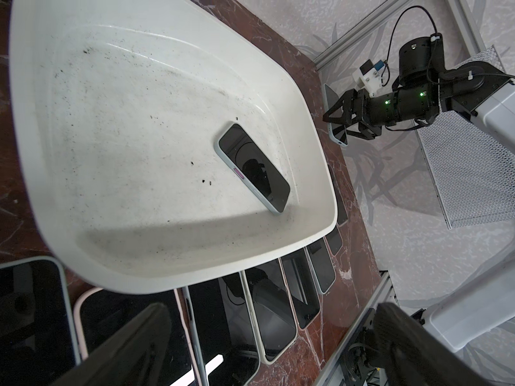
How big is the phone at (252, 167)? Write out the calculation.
Real size ≈ 14.9 cm
Edges: (223, 133), (285, 205)
Size in the image = √((285 - 223)² + (205 - 133)²) = 95 px
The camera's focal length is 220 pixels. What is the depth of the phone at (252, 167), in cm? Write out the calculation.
Depth = focal length × real size / size in the image = 220 × 14.9 / 95 = 34.5 cm
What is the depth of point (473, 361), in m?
0.597
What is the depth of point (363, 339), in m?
0.442
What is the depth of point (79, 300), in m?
0.164
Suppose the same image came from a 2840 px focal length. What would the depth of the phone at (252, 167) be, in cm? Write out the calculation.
Depth = focal length × real size / size in the image = 2840 × 14.9 / 95 = 445.4 cm
